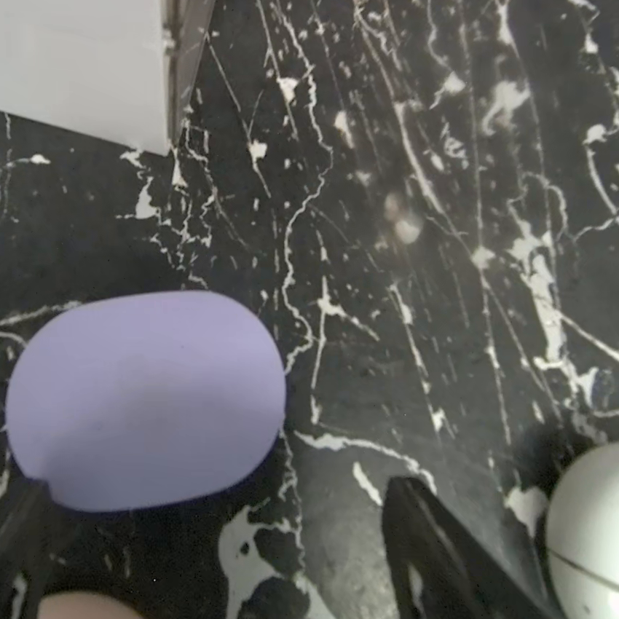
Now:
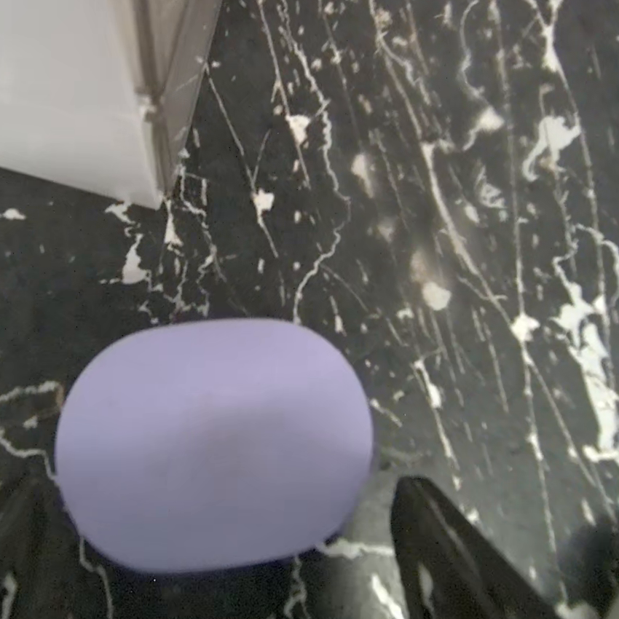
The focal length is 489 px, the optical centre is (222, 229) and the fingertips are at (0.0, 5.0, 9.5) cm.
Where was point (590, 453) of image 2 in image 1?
[539, 363]
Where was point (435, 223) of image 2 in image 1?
[406, 170]
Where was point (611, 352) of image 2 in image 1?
[557, 279]
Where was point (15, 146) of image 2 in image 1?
[41, 97]
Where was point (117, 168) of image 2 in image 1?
[132, 116]
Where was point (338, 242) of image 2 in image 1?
[322, 185]
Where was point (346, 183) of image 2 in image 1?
[329, 135]
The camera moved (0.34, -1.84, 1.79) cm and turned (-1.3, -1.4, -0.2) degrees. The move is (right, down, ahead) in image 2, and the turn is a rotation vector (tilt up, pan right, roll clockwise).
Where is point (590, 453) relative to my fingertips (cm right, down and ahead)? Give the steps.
Match in image 1: (539, 363)
Lens distortion: small
With the camera's turn undone = (539, 363) rotated by (1.3, 1.4, 0.2) degrees = (554, 354)
Parallax in y = 354 − 453 = -99 px
Pixels from centre = 354 − 229 = 125 px
Depth = (focal length × move down − pixels from centre × move ahead) ÷ parallax = (489 × (-1.84) − 125 × 1.79) ÷ (-99) = (-899.76 − 223.75) ÷ (-99) = -1123.51 ÷ (-99) = 11.3 cm
Right of the camera ≈ 8.5 cm
Down from the camera ≈ 4.9 cm
From the fingertips = (right, down, depth) − fingertips = (8.5, 4.9, 11.3) − (0.0, 5.0, 9.5) = (8.5, -0.1, 1.8) cm
Between the fingers? no
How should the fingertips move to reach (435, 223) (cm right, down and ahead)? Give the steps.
Match in image 1: (406, 170)
Lens distortion: small
With the camera's turn undone = (406, 170) rotated by (1.3, 1.4, 0.2) degrees = (421, 159)
Parallax in y = 159 − 223 = -64 px
Pixels from centre = 159 − 229 = -70 px
Depth = (focal length × move down − pixels from centre × move ahead) ÷ parallax = (489 × (-1.84) − (-70) × 1.79) ÷ (-64) = (-899.76 − (-125.3)) ÷ (-64) = -774.46 ÷ (-64) = 12.1 cm
Right of the camera = (x − centre x) × depth ÷ focal length = (435 − 222) × 12.1 ÷ 489 = 5.3 cm
Down from the camera = (y − centre y) × depth ÷ focal length = (223 − 229) × 12.1 ÷ 489 = -0.1 cm
From the fingertips = (right, down, depth) − fingertips = (5.3, -0.1, 12.1) − (0.0, 5.0, 9.5) = (5.3, -5.1, 2.6) cm
Between the fingers? no
